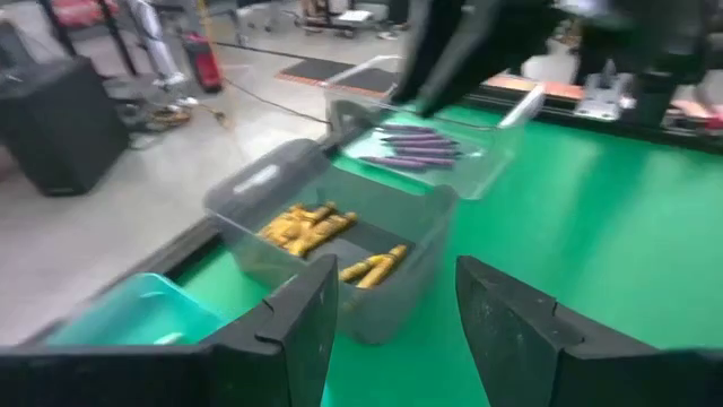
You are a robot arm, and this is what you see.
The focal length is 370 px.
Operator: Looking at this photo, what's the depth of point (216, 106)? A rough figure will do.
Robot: about 2.9 m
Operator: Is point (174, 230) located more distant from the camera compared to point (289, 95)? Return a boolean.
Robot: false
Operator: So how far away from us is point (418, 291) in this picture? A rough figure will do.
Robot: about 0.3 m
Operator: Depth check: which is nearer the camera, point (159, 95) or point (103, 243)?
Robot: point (103, 243)
